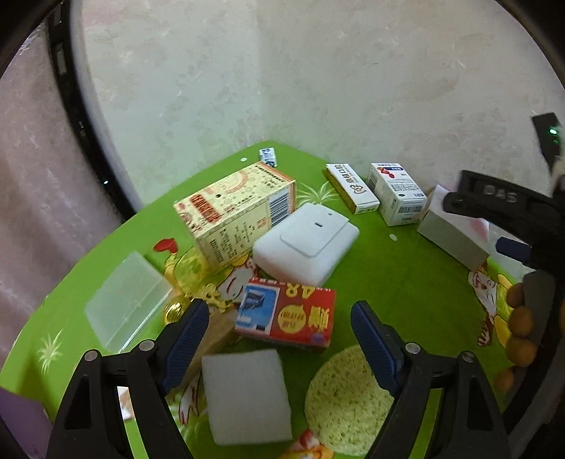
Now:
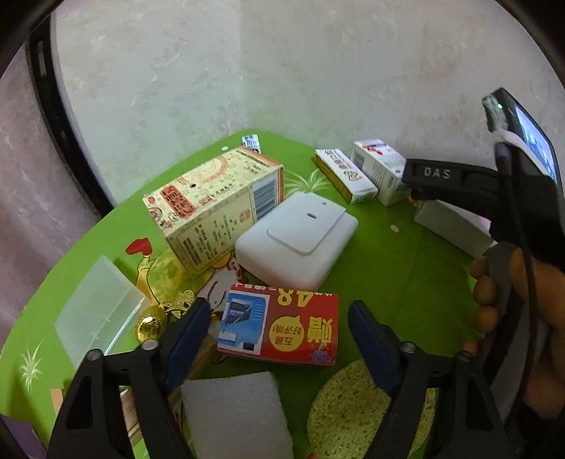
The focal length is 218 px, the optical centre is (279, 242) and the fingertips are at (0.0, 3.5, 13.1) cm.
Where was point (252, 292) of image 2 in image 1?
[266, 285]
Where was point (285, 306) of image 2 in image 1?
[291, 297]
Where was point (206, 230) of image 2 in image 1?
[229, 233]
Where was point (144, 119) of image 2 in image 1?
[171, 130]
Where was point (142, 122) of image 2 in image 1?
[168, 133]
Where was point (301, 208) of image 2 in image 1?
[310, 217]
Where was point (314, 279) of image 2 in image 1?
[317, 277]
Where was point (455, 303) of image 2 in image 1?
[444, 305]
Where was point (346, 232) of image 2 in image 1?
[348, 239]
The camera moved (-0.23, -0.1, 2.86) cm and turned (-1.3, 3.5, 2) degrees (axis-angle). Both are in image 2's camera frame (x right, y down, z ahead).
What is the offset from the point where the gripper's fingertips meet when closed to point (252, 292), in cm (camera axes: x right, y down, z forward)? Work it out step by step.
Match in image 1: (266, 285)
Lens distortion: small
Without the rotation = (266, 285) rotated by (1.3, -3.5, -2) degrees = (254, 281)
Disparity in y = 281 - 292 = -11 px
Pixels from centre = 281 - 242 = 39 px
Depth = (focal length * move down - pixels from centre * move ahead) / disparity = (218 * (-0.1) - 39 * 2.86) / (-11) = (-21.8 - 111.54) / (-11) = -133.34 / (-11) = 12.1 cm
Right of the camera = (x - centre x) * depth / focal length = (252 - 279) * 12.1 / 218 = -1.5 cm
Down from the camera = (y - centre y) * depth / focal length = (292 - 242) * 12.1 / 218 = 2.8 cm
From the fingertips = (right, down, depth) - fingertips = (-1.5, 2.8, 12.1) - (0.0, 3.5, 13.1) = (-1.5, -0.7, -1.0) cm
Is that point where the fingertips would close? yes
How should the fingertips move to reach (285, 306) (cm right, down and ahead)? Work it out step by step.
Match in image 1: (291, 297)
Lens distortion: small
Without the rotation = (291, 297) rotated by (1.3, -3.5, -2) degrees = (279, 291)
Disparity in y = 291 - 306 = -15 px
Pixels from centre = 291 - 242 = 49 px
Depth = (focal length * move down - pixels from centre * move ahead) / disparity = (218 * (-0.1) - 49 * 2.86) / (-15) = (-21.8 - 140.14) / (-15) = -161.94 / (-15) = 10.8 cm
Right of the camera = (x - centre x) * depth / focal length = (285 - 279) * 10.8 / 218 = 0.3 cm
Down from the camera = (y - centre y) * depth / focal length = (306 - 242) * 10.8 / 218 = 3.2 cm
From the fingertips = (right, down, depth) - fingertips = (0.3, 3.2, 10.8) - (0.0, 3.5, 13.1) = (0.3, -0.3, -2.3) cm
Is that point where the fingertips would close? yes
